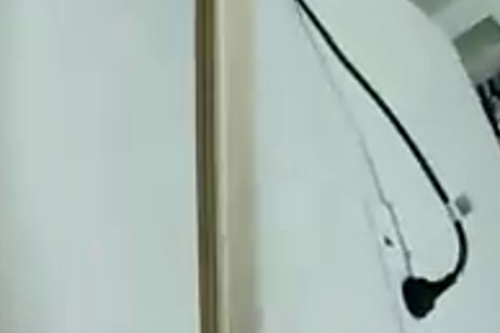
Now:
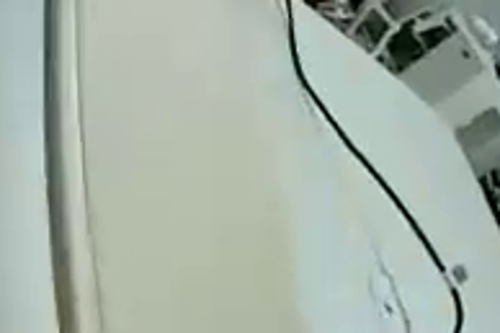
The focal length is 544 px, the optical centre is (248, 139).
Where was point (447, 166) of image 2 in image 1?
[447, 82]
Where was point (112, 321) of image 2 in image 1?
moved
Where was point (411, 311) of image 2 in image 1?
[411, 243]
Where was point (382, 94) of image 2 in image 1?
[380, 7]
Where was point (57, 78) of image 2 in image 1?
moved
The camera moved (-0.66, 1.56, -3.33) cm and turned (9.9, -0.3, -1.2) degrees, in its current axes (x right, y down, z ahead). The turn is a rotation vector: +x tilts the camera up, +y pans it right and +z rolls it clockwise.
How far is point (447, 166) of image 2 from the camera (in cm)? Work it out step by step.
In image 1: (447, 82)
Lens distortion: too large to triangulate
Estimated depth ≈ 92.0 cm
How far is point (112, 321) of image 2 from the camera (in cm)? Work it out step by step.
In image 1: it moved, so can't triangulate
Estimated depth ≈ 9.7 cm
